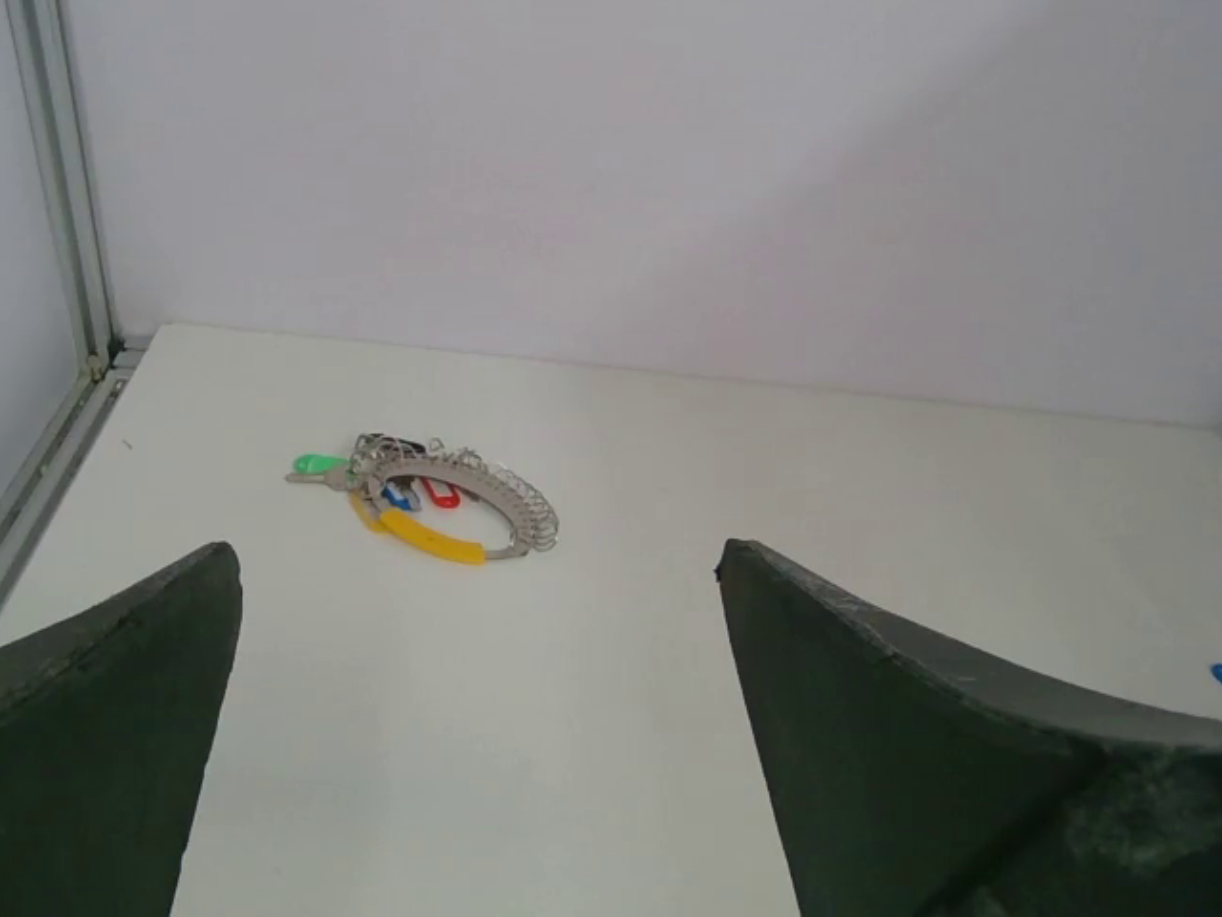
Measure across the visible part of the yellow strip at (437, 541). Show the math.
Real span ≈ 7.9 cm
Opposite edges: (381, 517), (483, 561)
Apparent span = √((483 − 381)² + (561 − 517)²) = 111 px
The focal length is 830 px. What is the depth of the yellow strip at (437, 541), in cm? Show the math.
Depth = focal length × real span ÷ apparent span = 830 × 7.9 ÷ 111 = 59.1 cm
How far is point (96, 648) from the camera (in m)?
0.094
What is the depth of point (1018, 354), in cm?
80.8
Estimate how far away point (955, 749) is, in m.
0.075
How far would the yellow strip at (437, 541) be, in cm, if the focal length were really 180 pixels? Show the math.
Depth = focal length × real span ÷ apparent span = 180 × 7.9 ÷ 111 = 12.8 cm
